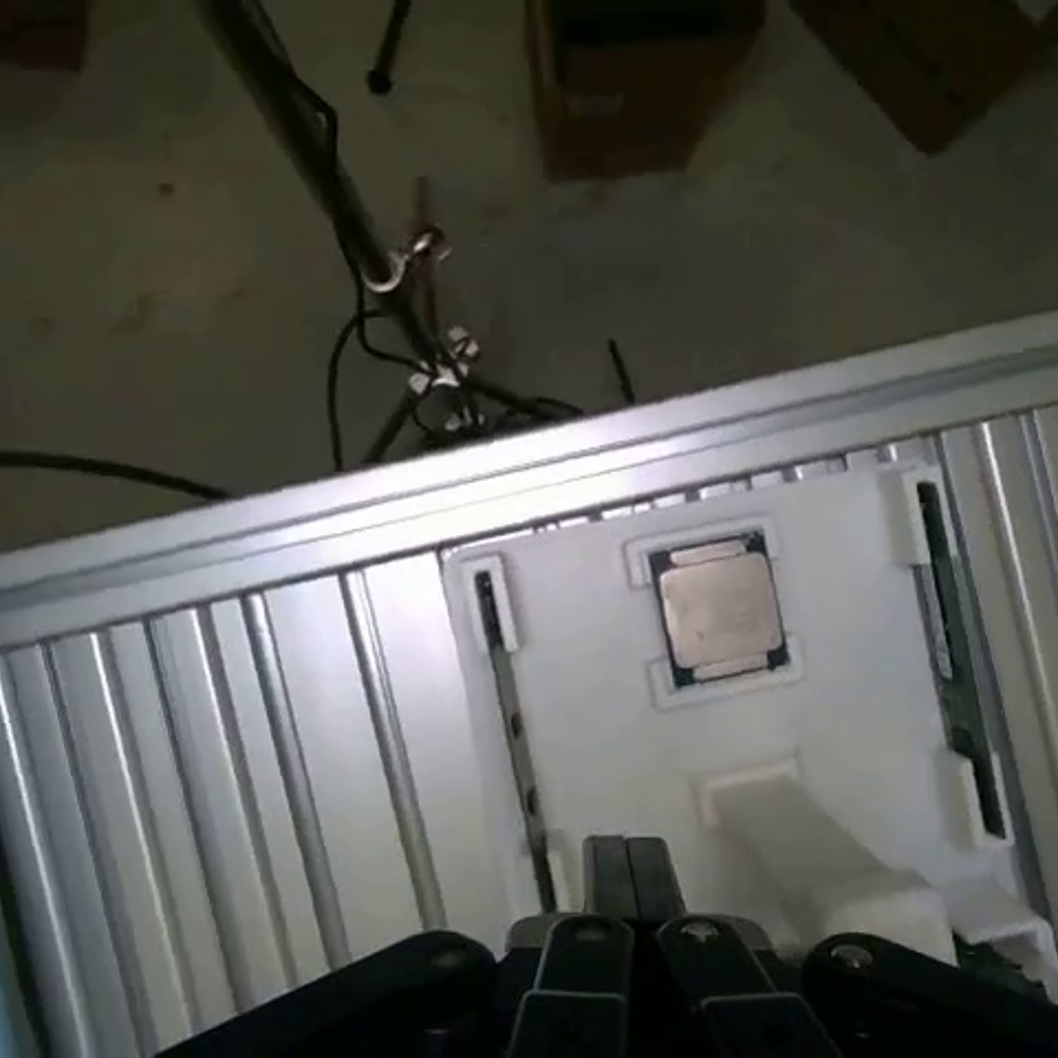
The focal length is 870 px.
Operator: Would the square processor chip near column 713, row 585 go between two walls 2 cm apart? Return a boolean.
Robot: False
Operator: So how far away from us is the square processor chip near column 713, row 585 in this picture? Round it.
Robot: ~33 cm.
